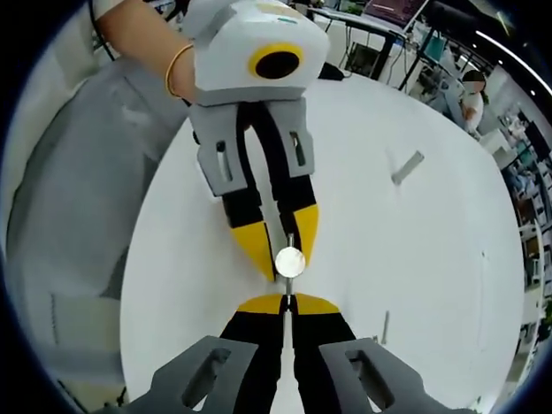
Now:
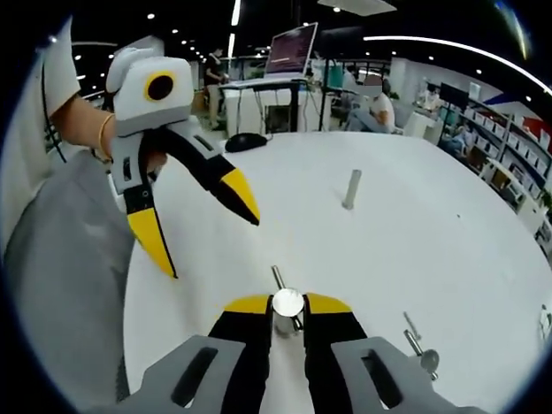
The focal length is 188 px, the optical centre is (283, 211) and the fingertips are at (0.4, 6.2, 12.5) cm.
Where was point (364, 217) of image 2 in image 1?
[405, 202]
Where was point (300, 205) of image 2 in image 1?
[351, 159]
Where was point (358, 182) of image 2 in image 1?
[416, 165]
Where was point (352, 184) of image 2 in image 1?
[410, 164]
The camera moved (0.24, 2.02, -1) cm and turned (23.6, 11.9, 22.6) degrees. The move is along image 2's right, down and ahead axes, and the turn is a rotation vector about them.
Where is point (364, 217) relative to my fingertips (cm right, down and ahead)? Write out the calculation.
Same point in image 1: (405, 202)
Lens distortion: too large to triangulate
Estimated depth ≈ 26.6 cm
Right of the camera ≈ 12.3 cm
Down from the camera ≈ 0.8 cm
From the fingertips = (right, down, depth) - fingertips = (12.3, 0.8, 26.6) - (0.4, 6.2, 12.5) = (11.9, -5.4, 14.1) cm
Between the fingers? no
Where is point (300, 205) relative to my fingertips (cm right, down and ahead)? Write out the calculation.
Same point in image 1: (351, 159)
Lens distortion: too large to triangulate
Estimated depth ≈ 28.1 cm
Right of the camera = (x - centre x) · depth / focal length = (300 - 283) · 28.1 / 188 = 2.5 cm
Down from the camera = (y - centre y) · depth / focal length = (205 - 211) · 28.1 / 188 = -0.9 cm
From the fingertips = (right, down, depth) - fingertips = (2.5, -0.9, 28.1) - (0.4, 6.2, 12.5) = (2.1, -7.1, 15.6) cm
Between the fingers? no
